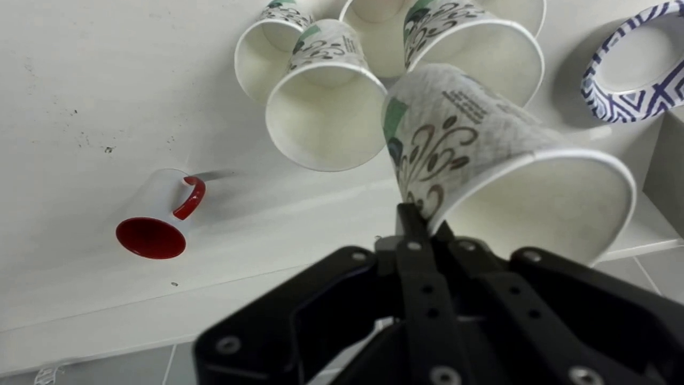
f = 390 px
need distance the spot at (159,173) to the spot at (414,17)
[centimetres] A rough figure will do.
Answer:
My estimate is 44 cm.
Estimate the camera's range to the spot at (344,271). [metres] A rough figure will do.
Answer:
It's 0.11 m away.
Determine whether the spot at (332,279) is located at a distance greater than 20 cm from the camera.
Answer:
No
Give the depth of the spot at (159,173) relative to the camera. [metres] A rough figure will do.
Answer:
0.57 m or so.
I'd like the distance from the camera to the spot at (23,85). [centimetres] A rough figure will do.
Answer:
It's roughly 49 cm from the lens.
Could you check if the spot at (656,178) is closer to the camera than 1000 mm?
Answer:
Yes
